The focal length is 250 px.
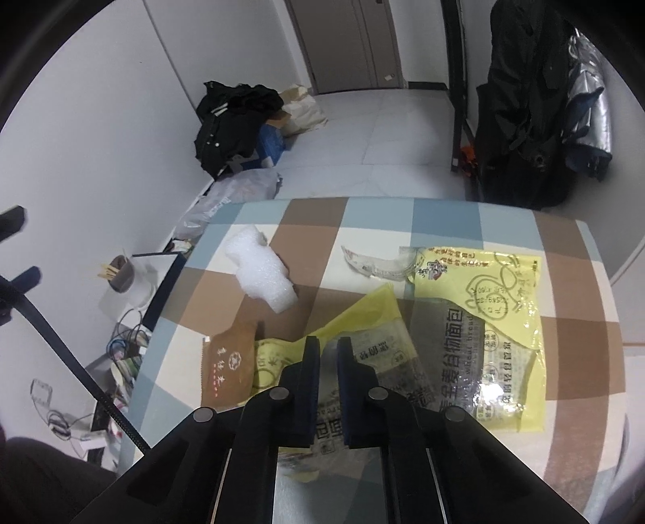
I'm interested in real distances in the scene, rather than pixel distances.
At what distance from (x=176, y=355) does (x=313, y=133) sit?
147.3 centimetres

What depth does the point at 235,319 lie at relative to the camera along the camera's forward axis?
0.192 metres

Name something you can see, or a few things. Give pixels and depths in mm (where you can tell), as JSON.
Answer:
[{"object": "clear wrapper", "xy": [375, 264]}, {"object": "brown sachet", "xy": [228, 367], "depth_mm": 154}, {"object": "checked tablecloth", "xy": [577, 290]}, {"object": "white foam chunk", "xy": [262, 274], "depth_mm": 181}, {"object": "yellow bread wrapper", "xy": [363, 323], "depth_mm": 152}]

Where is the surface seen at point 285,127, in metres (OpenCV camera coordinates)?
(-0.247, -0.864, 1.208)

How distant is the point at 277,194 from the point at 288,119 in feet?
1.559

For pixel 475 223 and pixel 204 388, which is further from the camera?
pixel 475 223

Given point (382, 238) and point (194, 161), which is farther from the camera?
point (194, 161)

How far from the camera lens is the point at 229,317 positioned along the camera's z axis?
0.193 meters

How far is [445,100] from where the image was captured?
1357 millimetres

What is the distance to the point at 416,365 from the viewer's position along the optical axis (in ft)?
0.410

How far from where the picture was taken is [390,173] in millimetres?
926

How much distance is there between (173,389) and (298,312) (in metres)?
0.132

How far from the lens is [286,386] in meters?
0.085

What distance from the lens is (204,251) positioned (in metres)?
0.247

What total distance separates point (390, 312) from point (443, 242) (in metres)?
0.081

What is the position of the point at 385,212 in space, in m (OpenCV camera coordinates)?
(0.051, -0.061, 0.215)

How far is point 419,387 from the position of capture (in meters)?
0.119

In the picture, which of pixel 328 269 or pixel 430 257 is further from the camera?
pixel 328 269
